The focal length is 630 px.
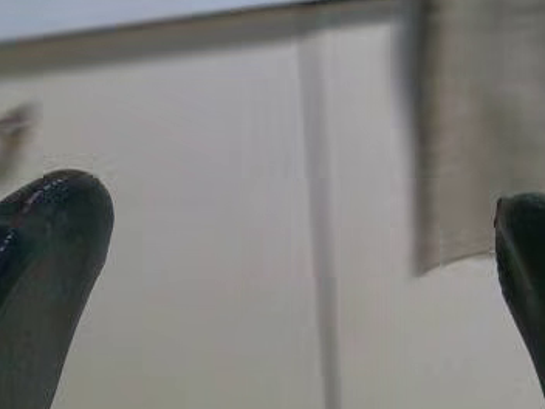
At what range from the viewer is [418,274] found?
0.52m

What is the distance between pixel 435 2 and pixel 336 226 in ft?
0.60

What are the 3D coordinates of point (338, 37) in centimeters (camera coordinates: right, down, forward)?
(4.3, -10.8, 40.5)

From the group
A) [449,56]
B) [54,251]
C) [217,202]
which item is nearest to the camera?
[54,251]

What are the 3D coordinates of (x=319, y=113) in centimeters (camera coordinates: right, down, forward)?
(3.3, -6.3, 43.5)

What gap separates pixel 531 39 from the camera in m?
0.39

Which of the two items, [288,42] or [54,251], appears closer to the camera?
[54,251]

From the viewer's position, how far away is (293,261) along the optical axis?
0.50 meters

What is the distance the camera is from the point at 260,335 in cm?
53.7

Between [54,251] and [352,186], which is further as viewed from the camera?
[352,186]

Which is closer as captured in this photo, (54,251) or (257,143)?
(54,251)

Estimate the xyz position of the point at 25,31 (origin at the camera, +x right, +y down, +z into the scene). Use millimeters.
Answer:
(-151, -105, 372)

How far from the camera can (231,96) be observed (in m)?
0.42

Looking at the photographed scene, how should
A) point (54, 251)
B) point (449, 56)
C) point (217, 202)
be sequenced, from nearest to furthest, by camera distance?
1. point (54, 251)
2. point (449, 56)
3. point (217, 202)

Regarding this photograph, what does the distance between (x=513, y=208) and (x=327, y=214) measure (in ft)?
1.24

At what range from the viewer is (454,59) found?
0.40 metres

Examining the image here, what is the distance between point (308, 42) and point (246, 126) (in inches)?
2.83

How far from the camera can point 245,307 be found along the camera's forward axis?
1.705 ft

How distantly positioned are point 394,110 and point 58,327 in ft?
1.25

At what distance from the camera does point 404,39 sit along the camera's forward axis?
409 millimetres

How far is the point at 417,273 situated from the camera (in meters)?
0.52

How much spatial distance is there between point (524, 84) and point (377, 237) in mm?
158

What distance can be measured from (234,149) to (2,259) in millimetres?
376
